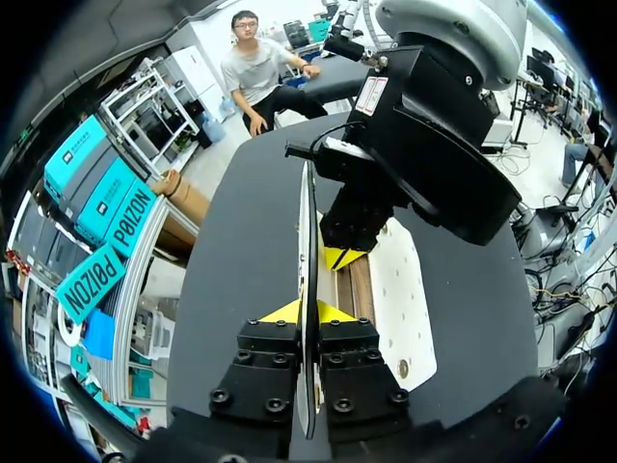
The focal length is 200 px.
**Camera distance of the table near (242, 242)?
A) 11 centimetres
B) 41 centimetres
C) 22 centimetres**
B

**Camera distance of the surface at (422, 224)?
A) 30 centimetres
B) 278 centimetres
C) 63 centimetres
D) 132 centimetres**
A

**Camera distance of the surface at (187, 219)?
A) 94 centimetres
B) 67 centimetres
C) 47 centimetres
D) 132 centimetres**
A

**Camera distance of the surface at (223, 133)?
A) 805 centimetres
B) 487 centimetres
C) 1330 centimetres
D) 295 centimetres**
D

